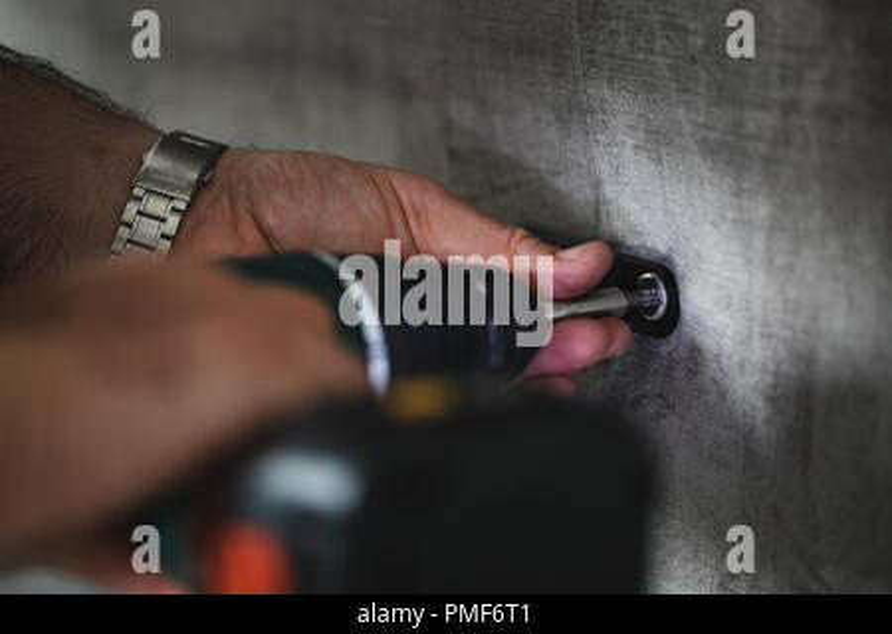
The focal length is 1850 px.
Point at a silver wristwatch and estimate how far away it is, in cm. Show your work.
Location: (163, 193)
Edges: (121, 256), (197, 137)
Span in the image = √((197 − 121)² + (256 − 137)²) = 141 px
Actual span ≈ 5.5 cm
Distance from the camera = focal length × actual span ÷ span in the image = 1850 × 5.5 ÷ 141 = 72.2 cm
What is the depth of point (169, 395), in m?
0.399
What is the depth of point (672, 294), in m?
0.637
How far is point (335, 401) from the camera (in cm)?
40.1
